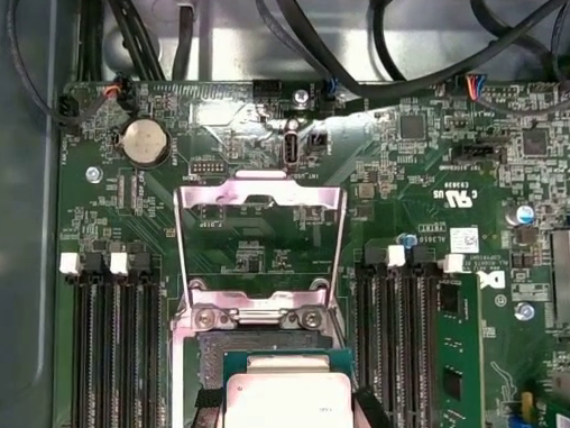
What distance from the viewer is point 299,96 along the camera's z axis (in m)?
0.208

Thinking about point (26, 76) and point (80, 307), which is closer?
point (26, 76)

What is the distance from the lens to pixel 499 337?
204mm

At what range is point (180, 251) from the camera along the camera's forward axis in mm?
189

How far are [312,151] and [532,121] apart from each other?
106mm

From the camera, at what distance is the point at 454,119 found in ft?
0.700

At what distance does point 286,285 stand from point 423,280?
0.060m

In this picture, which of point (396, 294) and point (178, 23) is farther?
point (178, 23)

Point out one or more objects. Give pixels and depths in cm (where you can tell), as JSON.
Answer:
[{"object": "round silver coin battery", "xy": [144, 144], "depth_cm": 19.6}, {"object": "green motherboard", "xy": [244, 118], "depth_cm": 20.7}, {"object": "small white sticker", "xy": [463, 237], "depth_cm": 20.7}, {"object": "thin silver cpu cover", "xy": [259, 192]}]

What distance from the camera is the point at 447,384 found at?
18.6 centimetres

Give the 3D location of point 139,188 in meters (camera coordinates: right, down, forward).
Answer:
(-0.066, -0.012, 0.200)

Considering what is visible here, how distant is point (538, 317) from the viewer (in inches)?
8.12

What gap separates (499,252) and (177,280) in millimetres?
147

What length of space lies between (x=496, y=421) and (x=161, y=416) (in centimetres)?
14.9

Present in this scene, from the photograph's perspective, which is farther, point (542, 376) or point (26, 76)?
point (542, 376)

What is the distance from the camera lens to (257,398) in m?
0.145

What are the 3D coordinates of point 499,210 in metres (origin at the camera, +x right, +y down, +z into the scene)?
(0.099, -0.001, 0.210)

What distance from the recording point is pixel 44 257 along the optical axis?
18.7 centimetres
